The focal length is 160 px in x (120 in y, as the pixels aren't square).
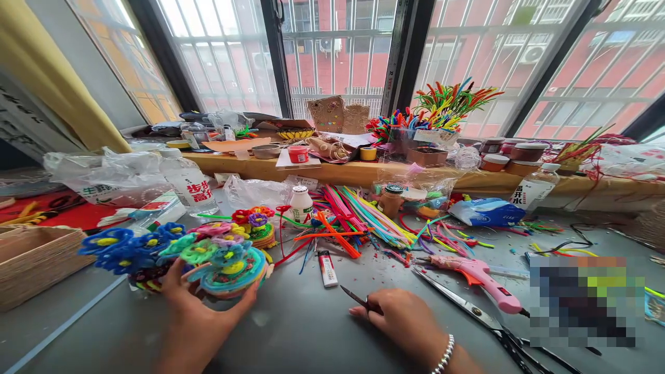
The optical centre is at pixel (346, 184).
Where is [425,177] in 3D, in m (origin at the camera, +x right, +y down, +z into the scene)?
(0.239, -0.029, 0.499)

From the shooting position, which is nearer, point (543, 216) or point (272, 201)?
point (272, 201)

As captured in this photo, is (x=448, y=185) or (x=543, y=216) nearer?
(x=448, y=185)

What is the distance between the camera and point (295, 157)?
1.652 ft

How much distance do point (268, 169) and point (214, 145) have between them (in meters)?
0.25

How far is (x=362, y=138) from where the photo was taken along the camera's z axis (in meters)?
0.87

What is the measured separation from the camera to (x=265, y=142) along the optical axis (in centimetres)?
68.4

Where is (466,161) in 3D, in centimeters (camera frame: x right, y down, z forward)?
(36.8, -9.5, 50.8)

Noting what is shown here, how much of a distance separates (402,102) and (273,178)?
0.88m

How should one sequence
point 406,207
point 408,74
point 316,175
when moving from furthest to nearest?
point 408,74 → point 316,175 → point 406,207

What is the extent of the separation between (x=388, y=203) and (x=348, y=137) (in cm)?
60.1

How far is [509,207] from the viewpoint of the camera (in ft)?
1.41

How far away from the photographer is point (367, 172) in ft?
1.71

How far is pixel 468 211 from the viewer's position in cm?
42.5

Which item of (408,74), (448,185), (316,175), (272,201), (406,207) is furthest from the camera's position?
(408,74)

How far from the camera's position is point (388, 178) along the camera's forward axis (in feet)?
1.74

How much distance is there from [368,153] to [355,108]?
63.7 cm

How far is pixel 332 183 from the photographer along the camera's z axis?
0.59 m

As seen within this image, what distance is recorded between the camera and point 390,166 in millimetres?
503

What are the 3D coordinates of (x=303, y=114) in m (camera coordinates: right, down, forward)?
(-0.288, -0.615, 1.088)

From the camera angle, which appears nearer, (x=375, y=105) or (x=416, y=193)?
(x=416, y=193)

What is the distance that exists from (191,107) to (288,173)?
1196 millimetres

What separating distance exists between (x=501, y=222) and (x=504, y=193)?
152 millimetres
